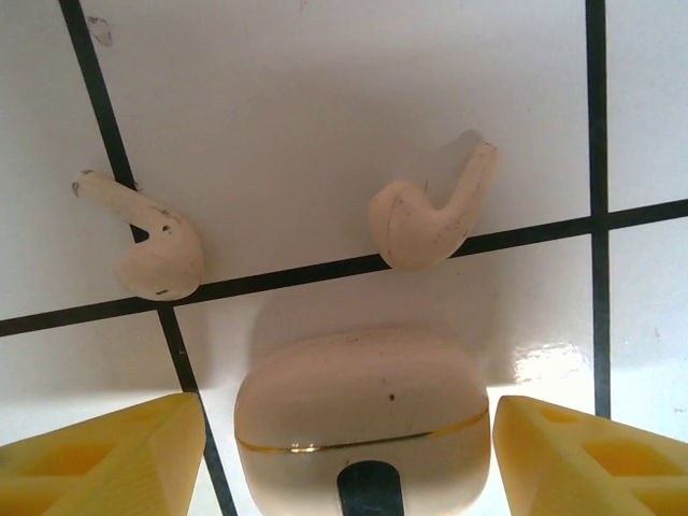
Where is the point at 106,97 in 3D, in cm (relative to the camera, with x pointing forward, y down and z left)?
(8.5, -3.3, 4.8)

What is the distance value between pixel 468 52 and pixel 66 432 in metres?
0.102

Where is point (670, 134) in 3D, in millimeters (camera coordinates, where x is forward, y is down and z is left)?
(88, -26, -69)

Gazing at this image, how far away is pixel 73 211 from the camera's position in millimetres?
91

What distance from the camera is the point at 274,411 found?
0.270 ft

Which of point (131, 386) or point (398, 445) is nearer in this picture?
point (398, 445)

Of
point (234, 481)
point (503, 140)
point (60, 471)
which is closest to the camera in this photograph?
point (60, 471)

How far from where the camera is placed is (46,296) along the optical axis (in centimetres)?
9.6

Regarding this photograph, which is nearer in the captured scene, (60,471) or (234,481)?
(60,471)

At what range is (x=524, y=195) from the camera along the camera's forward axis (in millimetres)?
91

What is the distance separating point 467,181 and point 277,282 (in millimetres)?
46

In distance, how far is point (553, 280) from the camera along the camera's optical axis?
97 millimetres

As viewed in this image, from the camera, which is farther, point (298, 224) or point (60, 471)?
point (298, 224)

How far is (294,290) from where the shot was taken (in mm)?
97

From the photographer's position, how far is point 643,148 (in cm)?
8.9

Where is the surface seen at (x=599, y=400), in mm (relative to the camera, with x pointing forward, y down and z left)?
(105, 35, -64)

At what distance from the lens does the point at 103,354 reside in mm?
100

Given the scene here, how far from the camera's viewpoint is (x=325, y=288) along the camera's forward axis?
3.80 inches

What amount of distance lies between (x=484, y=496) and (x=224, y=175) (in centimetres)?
10.5

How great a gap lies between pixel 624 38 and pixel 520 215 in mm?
39

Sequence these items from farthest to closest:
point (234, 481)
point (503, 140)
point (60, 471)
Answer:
point (234, 481) → point (503, 140) → point (60, 471)

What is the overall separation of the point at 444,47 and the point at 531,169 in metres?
0.031

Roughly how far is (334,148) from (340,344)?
0.041 m
